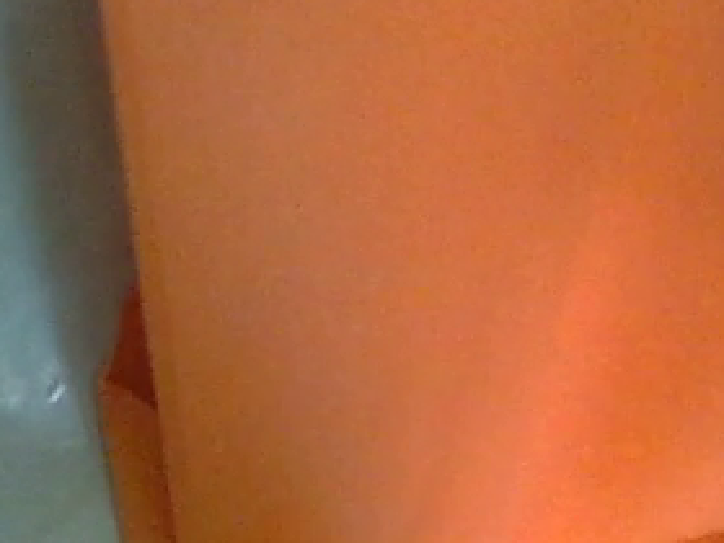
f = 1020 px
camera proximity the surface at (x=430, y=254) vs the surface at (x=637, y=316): The surface at (x=430, y=254).
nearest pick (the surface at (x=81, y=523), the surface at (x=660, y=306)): The surface at (x=81, y=523).
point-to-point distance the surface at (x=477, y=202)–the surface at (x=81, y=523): 0.034 meters.
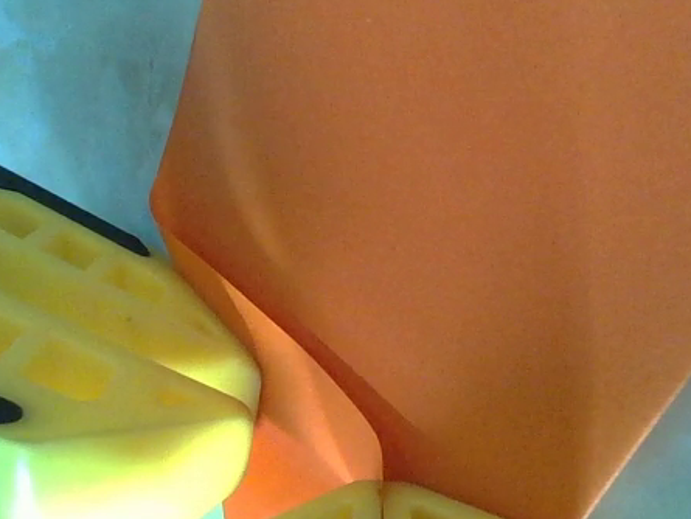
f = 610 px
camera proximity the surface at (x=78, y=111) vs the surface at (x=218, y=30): The surface at (x=218, y=30).
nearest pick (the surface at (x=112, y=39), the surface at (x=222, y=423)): The surface at (x=222, y=423).
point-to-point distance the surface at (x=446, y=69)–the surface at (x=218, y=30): 0.049 meters.
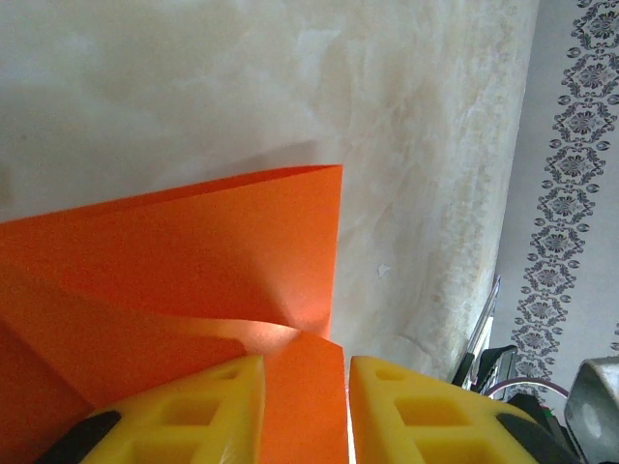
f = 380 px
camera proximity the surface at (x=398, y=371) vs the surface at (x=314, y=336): The surface at (x=398, y=371).
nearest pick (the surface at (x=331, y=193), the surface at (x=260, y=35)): The surface at (x=260, y=35).
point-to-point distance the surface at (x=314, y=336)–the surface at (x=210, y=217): 0.054 meters.
